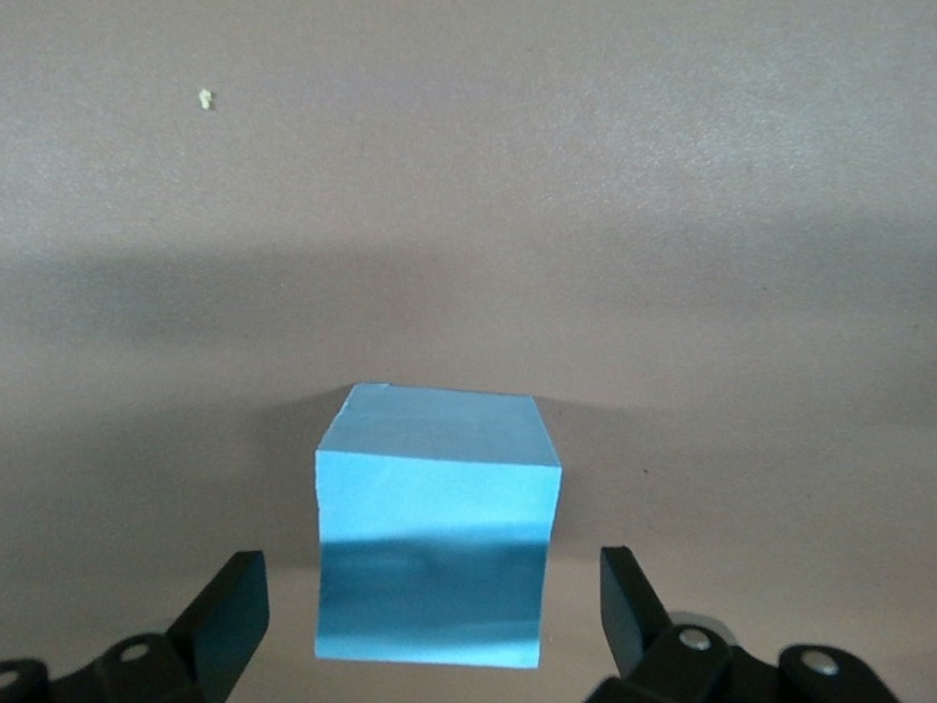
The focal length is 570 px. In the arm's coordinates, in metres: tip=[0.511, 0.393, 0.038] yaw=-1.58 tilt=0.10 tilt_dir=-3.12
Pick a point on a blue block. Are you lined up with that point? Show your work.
Blue block: at (435, 527)
Where the gripper would land: (434, 560)
Error right in the image ≈ 0.002 m
Error up in the image ≈ 0.023 m
Image right, in the arm's axes = (cos(yaw), sin(yaw)) = (cos(-1.58), sin(-1.58)) = (-0.009, -1.000)
Image up, in the arm's axes = (-sin(yaw), cos(yaw)) = (1.000, -0.009)
Move = error right × image right + error up × image up = 0.002 × (-0.009, -1.000) + 0.023 × (1.000, -0.009) = (0.023, -0.002) m
Target = tip + move = (0.511, 0.393) + (0.023, -0.002) = (0.534, 0.391) m
Length of the move = √(0.023² + (-0.002)²) = 0.023 m
Lined up (within 0.02 m)? 0.023 ≥ 0.02, so no
